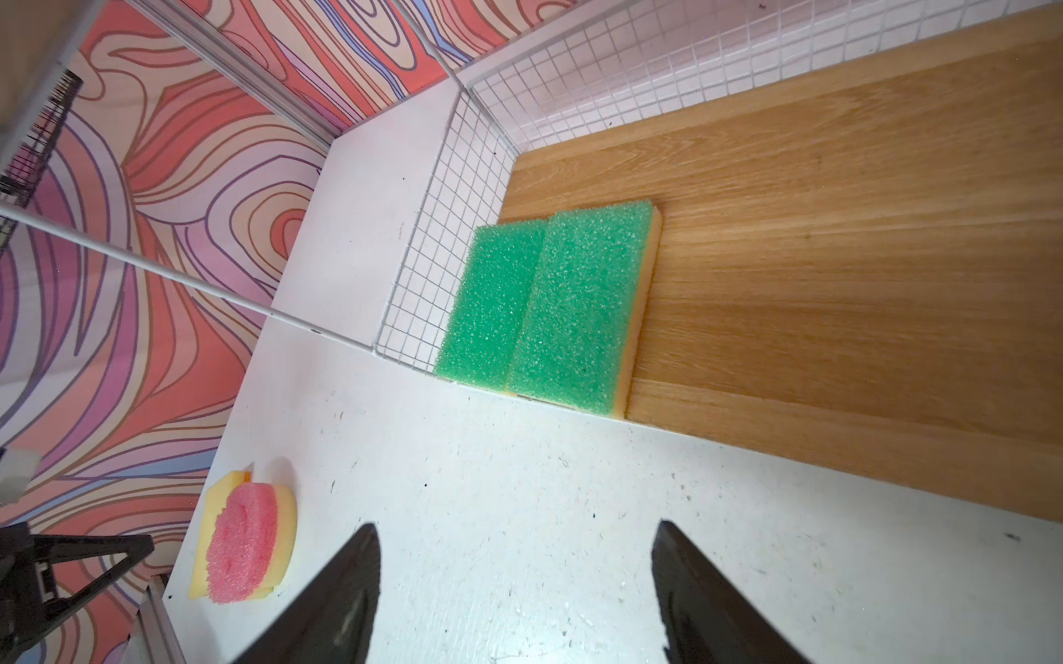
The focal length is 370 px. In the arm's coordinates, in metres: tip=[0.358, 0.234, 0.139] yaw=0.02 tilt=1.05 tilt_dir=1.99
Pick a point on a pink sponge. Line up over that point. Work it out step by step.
Pink sponge: pixel (245, 531)
Spot straight below the gripper: (654, 537)
Offset right in the picture ~ -0.386 m
Offset up in the picture ~ -0.001 m
Picture right, in the arm's axes = (cos(yaw), sin(yaw)) = (cos(0.02), sin(0.02)) = (1.000, 0.020)
Picture up, in the arm's axes = (-sin(yaw), cos(yaw)) = (-0.020, 1.000)
Move = offset right * picture right + offset up * picture up = -0.386 * (1.000, 0.020) + (-0.001) * (-0.020, 1.000) = (-0.386, -0.009) m
New position = tip + move = (0.358, 0.234) + (-0.386, -0.009) = (-0.028, 0.225) m
Distance to move = sqrt((-0.386)**2 + (-0.009)**2) = 0.386 m
Lined up before the move (within 0.02 m)? 0.386 >= 0.02, so no
